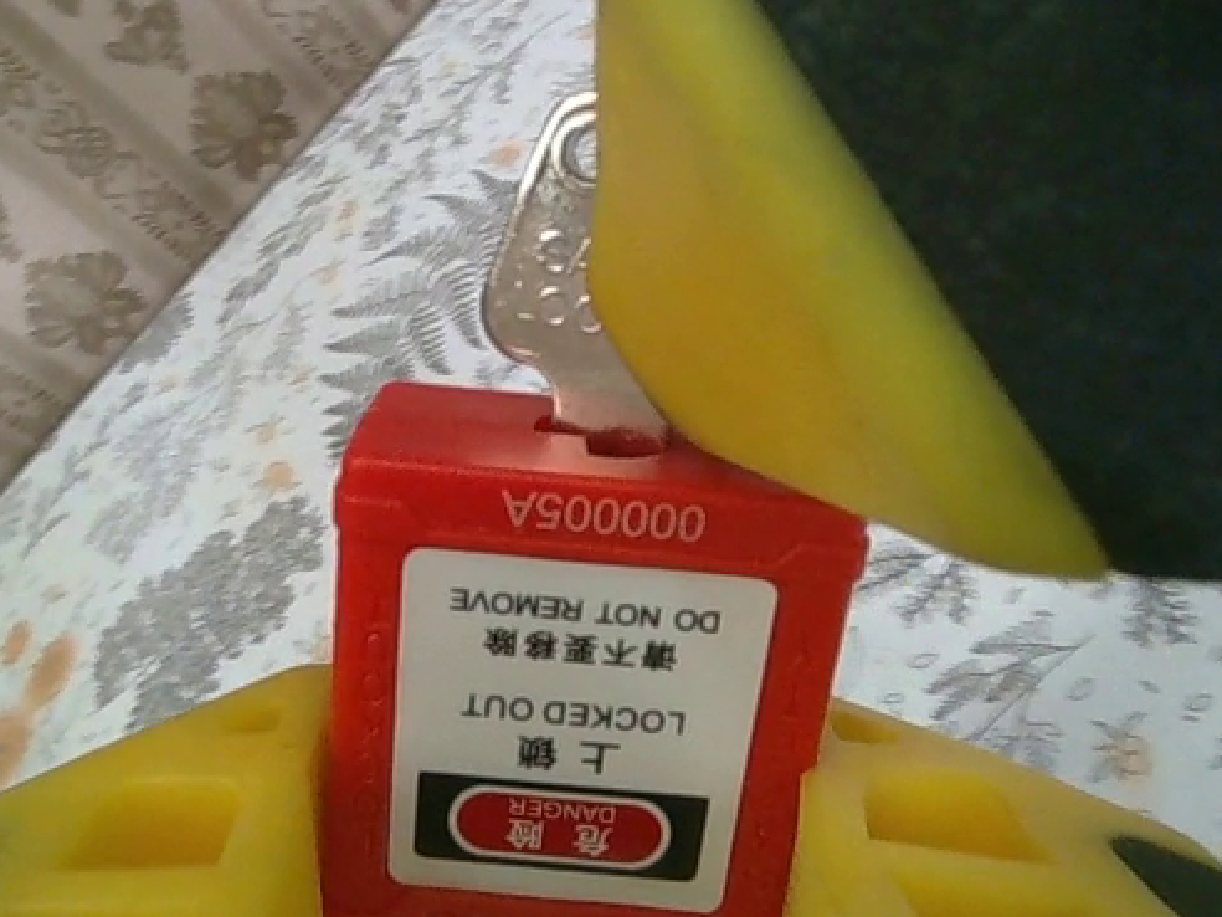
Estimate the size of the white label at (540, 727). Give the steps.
Actual size ≈ 2.5 cm
Opposite edges: (399, 714), (747, 747)
Size in the image = √((747 − 399)² + (747 − 714)²) = 350 px
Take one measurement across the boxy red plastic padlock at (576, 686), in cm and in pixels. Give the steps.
Actual size ≈ 3.5 cm
Opposite edges: (336, 664), (826, 709)
Size in the image = √((826 − 336)² + (709 − 664)²) = 492 px
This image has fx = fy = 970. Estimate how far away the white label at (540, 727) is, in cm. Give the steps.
Depth = focal length × actual size / size in the image = 970 × 2.5 / 350 = 6.9 cm
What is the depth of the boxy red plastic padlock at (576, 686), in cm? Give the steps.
Depth = focal length × actual size / size in the image = 970 × 3.5 / 492 = 6.9 cm
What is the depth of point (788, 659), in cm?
6.7
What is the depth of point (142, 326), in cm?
59.5
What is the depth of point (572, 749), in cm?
7.0
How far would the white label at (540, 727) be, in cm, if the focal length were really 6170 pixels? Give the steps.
Depth = focal length × actual size / size in the image = 6170 × 2.5 / 350 = 44.1 cm
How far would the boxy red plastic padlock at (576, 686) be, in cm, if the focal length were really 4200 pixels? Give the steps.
Depth = focal length × actual size / size in the image = 4200 × 3.5 / 492 = 29.9 cm
